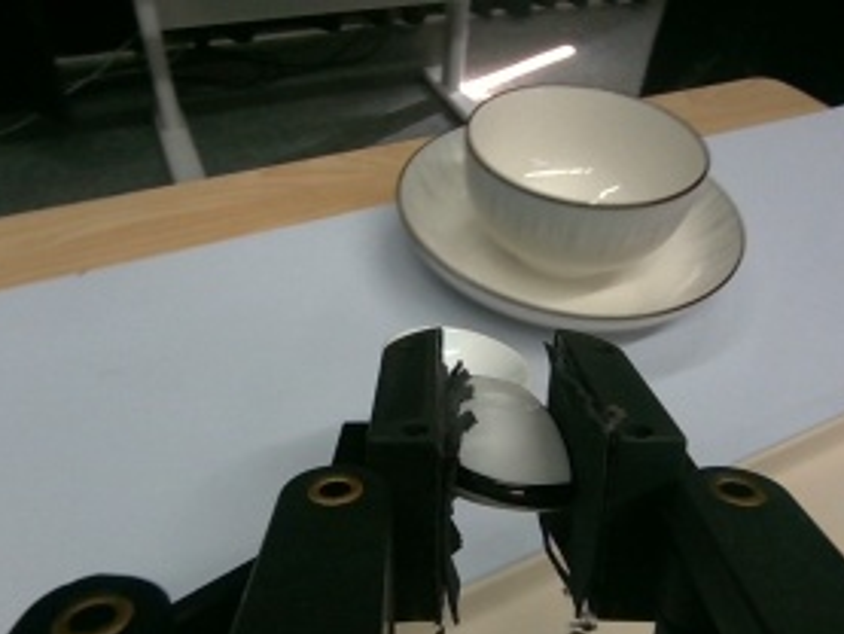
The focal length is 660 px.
Prompt: How wide should I open the fingers to get around the bowl located at x=586, y=160? (Unit: millimetres) Just the number.
Response: 109

Prompt: how far apart the saucer located at x=537, y=297 and the bowl located at x=586, y=160
(Unit: millimetres) Just the number.
Response: 94

